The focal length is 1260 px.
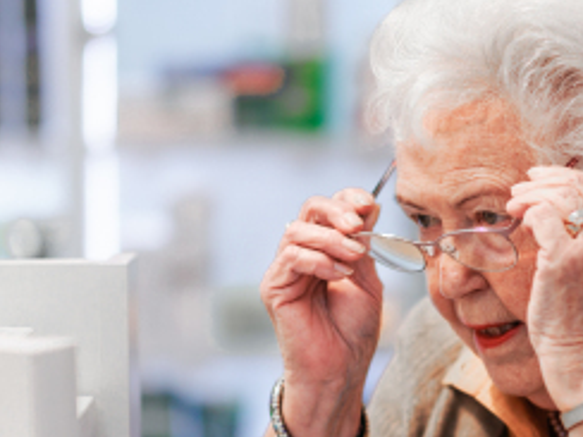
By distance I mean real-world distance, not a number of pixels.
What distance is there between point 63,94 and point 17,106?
10cm

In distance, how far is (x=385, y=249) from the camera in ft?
4.20

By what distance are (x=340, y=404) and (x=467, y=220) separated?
0.83 feet

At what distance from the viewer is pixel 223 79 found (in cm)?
273

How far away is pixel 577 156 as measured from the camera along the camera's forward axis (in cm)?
119

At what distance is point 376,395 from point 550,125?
1.60ft

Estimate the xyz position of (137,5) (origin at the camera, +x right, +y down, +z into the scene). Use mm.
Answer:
(-363, -504, 3090)

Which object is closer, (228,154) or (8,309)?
(8,309)

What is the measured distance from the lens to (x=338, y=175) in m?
2.86

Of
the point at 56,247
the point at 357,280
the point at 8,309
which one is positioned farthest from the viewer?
the point at 56,247

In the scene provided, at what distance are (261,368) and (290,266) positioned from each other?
146cm

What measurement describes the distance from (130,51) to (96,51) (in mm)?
346

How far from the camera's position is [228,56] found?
110 inches

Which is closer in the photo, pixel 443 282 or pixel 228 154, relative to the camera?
pixel 443 282

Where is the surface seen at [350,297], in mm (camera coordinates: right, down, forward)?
(63, 85, 1364)

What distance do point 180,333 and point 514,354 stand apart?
1.55m

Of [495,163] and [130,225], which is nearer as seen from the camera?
[495,163]

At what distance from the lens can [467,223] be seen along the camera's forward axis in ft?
3.97

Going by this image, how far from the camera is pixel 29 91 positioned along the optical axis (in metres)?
2.72

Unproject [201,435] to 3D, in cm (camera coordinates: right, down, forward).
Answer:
(-19, 46, 269)

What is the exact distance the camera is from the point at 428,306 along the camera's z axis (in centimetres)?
155

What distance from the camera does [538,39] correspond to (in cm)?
118

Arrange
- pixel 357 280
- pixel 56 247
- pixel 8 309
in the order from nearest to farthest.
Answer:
pixel 8 309
pixel 357 280
pixel 56 247
